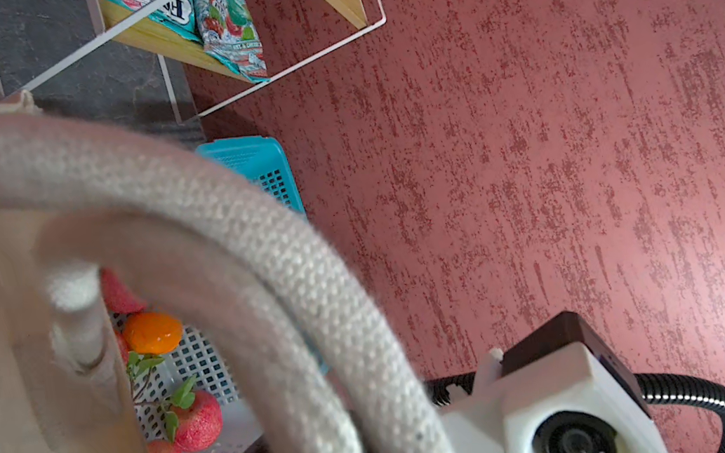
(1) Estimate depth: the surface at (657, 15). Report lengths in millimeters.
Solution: The depth is 655 mm.
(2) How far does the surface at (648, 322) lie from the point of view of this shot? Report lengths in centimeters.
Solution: 72.8 cm.
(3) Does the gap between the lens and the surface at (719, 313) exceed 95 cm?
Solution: no
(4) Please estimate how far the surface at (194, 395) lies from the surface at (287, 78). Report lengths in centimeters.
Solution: I'd say 50.2 cm.
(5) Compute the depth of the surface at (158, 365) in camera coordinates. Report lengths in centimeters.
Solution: That's 54.9 cm.
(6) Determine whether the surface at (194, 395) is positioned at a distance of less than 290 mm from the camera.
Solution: no
